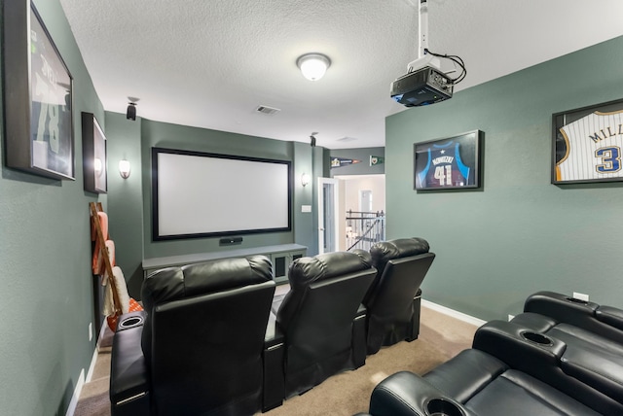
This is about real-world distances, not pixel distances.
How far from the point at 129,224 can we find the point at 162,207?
0.51 meters

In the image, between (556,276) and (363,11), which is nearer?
(363,11)

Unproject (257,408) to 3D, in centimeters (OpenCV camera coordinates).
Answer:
(-36, 133, 169)

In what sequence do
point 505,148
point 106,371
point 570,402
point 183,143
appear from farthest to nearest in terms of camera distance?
point 183,143 > point 505,148 > point 106,371 > point 570,402

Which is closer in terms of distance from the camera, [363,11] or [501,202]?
[363,11]

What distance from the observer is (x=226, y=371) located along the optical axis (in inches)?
57.6

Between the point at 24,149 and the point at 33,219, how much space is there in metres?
0.41

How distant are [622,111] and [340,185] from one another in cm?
515

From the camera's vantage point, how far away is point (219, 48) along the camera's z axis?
7.02 ft

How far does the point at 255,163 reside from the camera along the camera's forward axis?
4.93 metres

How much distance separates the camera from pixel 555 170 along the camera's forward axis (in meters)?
2.38

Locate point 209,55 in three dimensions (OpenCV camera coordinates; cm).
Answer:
(-90, -135, 225)

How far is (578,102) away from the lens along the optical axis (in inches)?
89.2

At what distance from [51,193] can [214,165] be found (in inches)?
123

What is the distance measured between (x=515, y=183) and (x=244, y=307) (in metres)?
2.95

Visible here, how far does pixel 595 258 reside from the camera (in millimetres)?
2209

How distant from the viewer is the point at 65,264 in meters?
1.65

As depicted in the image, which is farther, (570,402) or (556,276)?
(556,276)

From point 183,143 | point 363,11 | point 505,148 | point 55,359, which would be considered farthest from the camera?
point 183,143

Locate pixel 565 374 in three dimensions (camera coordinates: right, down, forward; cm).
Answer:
(124, 81, 124)

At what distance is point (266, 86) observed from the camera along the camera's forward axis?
285 cm

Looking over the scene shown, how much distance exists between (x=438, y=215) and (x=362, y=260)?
80.7 inches

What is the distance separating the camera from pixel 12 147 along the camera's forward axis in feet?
3.21
